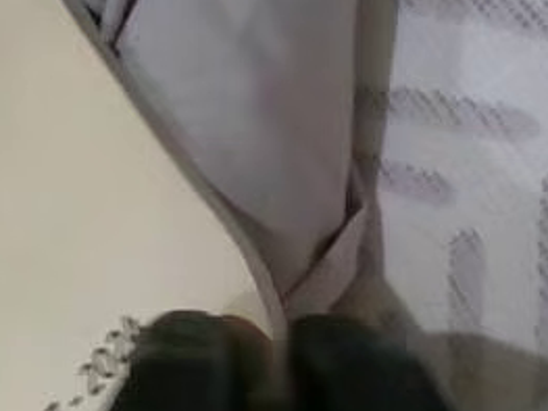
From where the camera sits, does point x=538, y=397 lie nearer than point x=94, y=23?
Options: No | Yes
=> Yes
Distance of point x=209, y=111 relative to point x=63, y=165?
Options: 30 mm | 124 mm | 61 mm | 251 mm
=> 30 mm
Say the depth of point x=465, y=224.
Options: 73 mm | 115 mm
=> 115 mm
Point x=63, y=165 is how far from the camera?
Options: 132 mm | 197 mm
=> 132 mm
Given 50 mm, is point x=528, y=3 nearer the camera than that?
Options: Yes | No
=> No
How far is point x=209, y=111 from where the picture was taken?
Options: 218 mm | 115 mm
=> 115 mm
